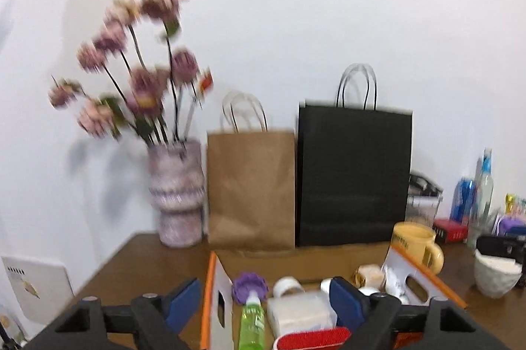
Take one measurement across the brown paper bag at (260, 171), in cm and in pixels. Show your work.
Physical size ≈ 20.7 cm
Edges: (207, 171), (294, 171)
Apparent size = 294 - 207 = 87 px
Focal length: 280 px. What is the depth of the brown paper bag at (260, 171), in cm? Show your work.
Depth = focal length · physical size / apparent size = 280 · 20.7 / 87 = 66.6 cm
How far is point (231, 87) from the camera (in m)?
0.623
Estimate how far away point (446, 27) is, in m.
0.546
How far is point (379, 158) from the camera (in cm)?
56.6
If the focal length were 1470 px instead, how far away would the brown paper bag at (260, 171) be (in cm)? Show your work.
Depth = focal length · physical size / apparent size = 1470 · 20.7 / 87 = 349.8 cm
